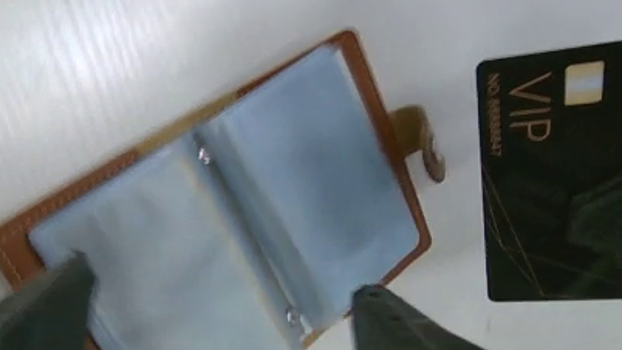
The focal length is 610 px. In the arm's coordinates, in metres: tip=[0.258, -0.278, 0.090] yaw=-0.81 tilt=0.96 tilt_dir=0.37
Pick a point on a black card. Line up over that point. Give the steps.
Black card: pixel (574, 115)
Going straight down, the gripper lands at: (133, 275)
Error right in the image ≈ 0.094 m
Error up in the image ≈ 0.048 m
Image right, in the arm's axes = (cos(yaw), sin(yaw)) = (cos(-0.81), sin(-0.81)) = (0.689, -0.724)
Image up, in the arm's axes = (-sin(yaw), cos(yaw)) = (0.724, 0.689)
Move = error right × image right + error up × image up = 0.094 × (0.689, -0.724) + 0.048 × (0.724, 0.689) = (0.100, -0.035) m
Target = tip + move = (0.258, -0.278) + (0.100, -0.035) = (0.358, -0.313) m
Length of the move = √(0.100² + (-0.035)²) = 0.106 m
Lined up already (within 0.02 m)? 0.106 ≥ 0.02, so no
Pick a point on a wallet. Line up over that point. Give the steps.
Wallet: pixel (231, 234)
Going straight down, the gripper lands at: (133, 275)
Error right in the image ≈ 0.036 m
Error up in the image ≈ 0.013 m
Image right, in the arm's axes = (cos(yaw), sin(yaw)) = (cos(-0.81), sin(-0.81)) = (0.689, -0.724)
Image up, in the arm's axes = (-sin(yaw), cos(yaw)) = (0.724, 0.689)
Move = error right × image right + error up × image up = 0.036 × (0.689, -0.724) + 0.013 × (0.724, 0.689) = (0.034, -0.017) m
Target = tip + move = (0.258, -0.278) + (0.034, -0.017) = (0.292, -0.295) m
Length of the move = √(0.034² + (-0.017)²) = 0.038 m
Lined up already (within 0.02 m)? 0.038 ≥ 0.02, so no
